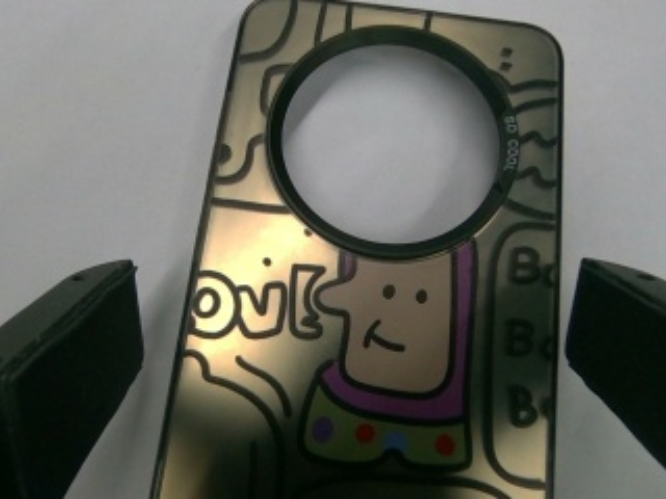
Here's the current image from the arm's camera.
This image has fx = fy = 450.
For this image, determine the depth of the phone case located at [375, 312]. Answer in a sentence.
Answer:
The phone case located at [375, 312] sits 9.6 cm from the camera.
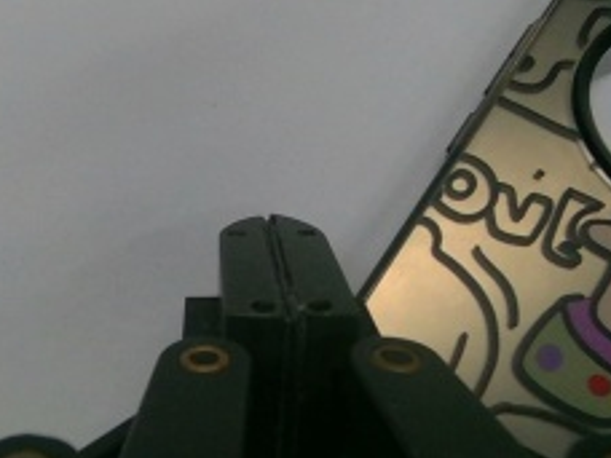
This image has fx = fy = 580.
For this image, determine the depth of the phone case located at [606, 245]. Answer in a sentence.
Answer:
The phone case located at [606, 245] sits 11.8 cm from the camera.
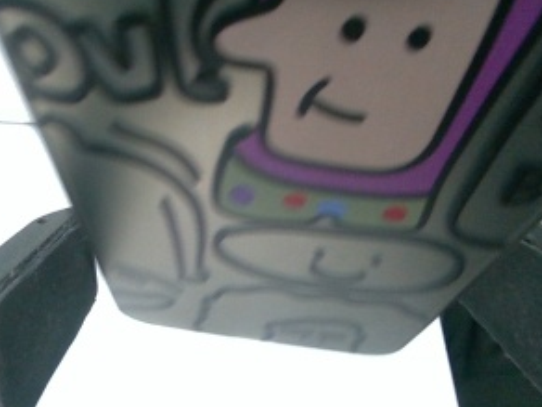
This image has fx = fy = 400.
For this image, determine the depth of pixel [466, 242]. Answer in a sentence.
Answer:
Pixel [466, 242] sits 6.3 cm from the camera.
